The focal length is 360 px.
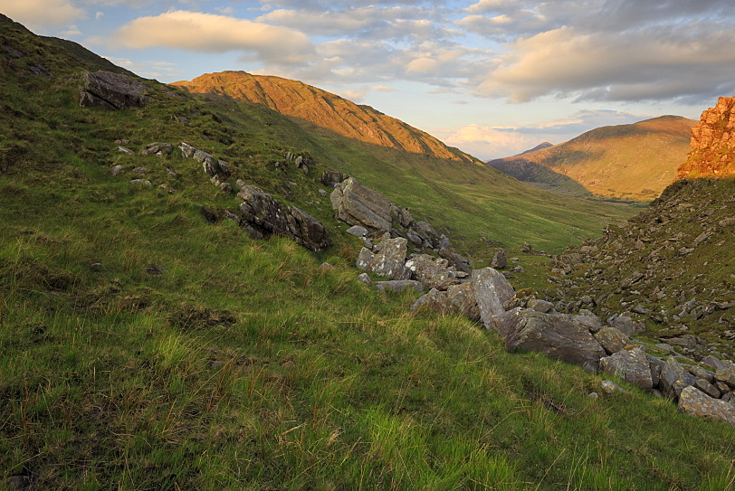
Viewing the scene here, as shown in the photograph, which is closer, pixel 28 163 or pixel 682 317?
pixel 28 163

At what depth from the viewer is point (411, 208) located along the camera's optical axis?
57104 mm

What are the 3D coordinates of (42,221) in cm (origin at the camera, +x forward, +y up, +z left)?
(1067, 73, 909)

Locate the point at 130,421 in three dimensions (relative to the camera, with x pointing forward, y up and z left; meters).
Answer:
(4.05, -1.84, 2.47)

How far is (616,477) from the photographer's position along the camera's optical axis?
4.64 meters

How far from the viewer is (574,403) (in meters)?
7.00

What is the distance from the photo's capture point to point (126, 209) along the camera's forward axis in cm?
1292

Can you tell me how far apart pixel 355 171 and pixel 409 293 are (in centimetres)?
6872

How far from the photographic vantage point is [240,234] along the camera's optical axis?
533 inches

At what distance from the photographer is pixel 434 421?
5.09 m

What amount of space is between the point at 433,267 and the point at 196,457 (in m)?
13.2

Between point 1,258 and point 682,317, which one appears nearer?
point 1,258

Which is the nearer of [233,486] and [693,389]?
[233,486]

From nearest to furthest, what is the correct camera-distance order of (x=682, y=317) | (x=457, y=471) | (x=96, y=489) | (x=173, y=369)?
1. (x=96, y=489)
2. (x=457, y=471)
3. (x=173, y=369)
4. (x=682, y=317)

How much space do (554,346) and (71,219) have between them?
587 inches

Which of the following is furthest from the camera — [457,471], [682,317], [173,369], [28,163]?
[682,317]

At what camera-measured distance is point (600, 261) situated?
1355 inches

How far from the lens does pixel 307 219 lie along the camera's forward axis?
1766 centimetres

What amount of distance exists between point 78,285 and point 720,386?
647 inches

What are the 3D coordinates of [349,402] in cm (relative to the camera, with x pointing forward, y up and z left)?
(525, -224, 22)

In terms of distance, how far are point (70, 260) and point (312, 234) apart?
33.6ft

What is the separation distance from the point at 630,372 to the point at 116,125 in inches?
1024

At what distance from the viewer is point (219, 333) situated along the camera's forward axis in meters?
6.86
